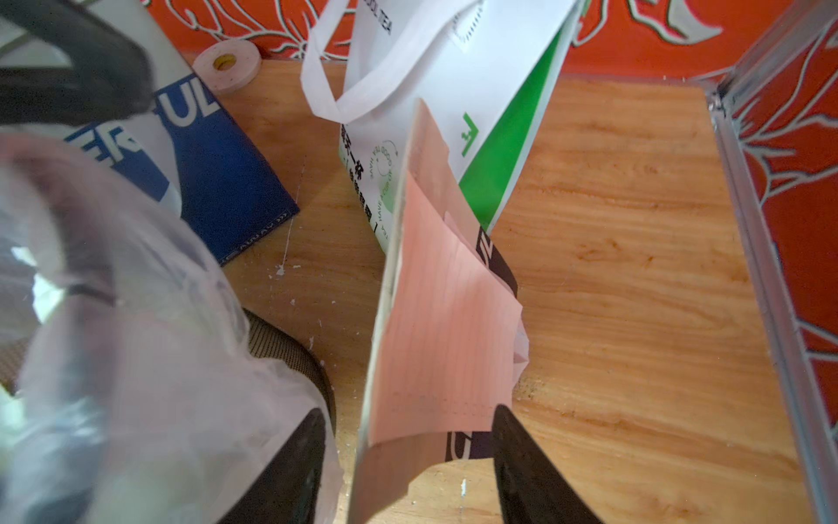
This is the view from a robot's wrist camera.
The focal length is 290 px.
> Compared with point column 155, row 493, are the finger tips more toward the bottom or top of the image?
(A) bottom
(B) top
(B)
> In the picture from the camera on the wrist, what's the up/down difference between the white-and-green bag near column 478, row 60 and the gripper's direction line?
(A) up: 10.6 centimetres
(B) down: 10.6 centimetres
(A)
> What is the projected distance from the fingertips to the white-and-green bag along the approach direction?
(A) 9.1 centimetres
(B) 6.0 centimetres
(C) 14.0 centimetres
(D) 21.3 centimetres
(C)
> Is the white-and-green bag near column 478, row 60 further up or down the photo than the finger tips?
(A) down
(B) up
(B)
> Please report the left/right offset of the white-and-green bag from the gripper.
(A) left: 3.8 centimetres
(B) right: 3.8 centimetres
(B)
